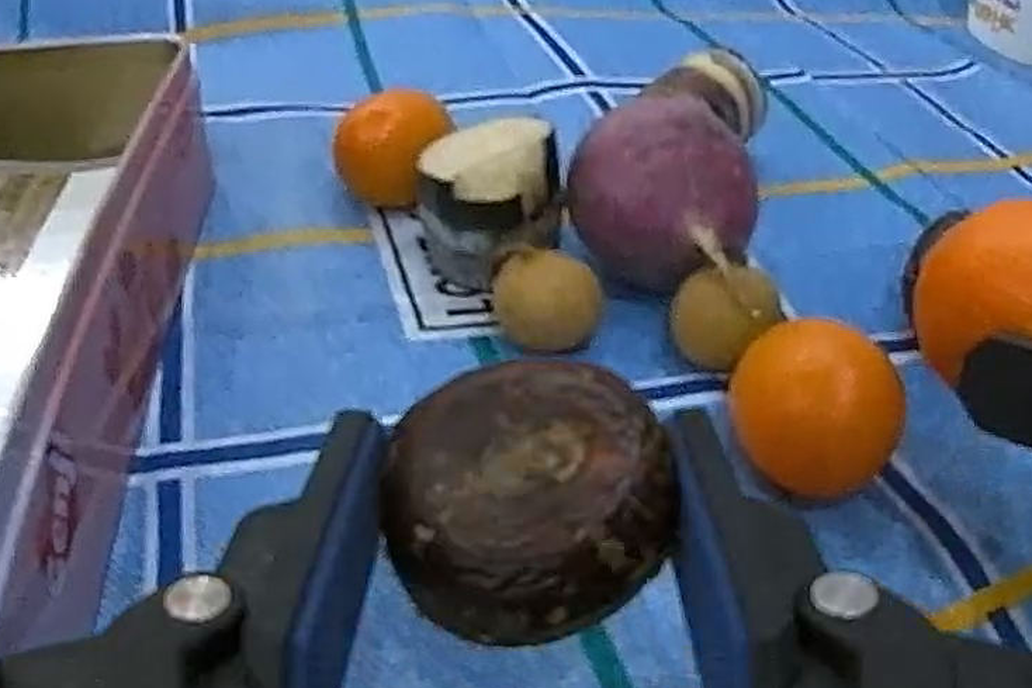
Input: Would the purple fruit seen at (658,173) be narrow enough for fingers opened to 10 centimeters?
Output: Yes.
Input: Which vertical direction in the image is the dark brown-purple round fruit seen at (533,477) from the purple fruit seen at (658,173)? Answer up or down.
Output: down
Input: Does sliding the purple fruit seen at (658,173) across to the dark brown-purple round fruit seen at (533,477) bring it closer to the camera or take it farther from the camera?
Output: closer
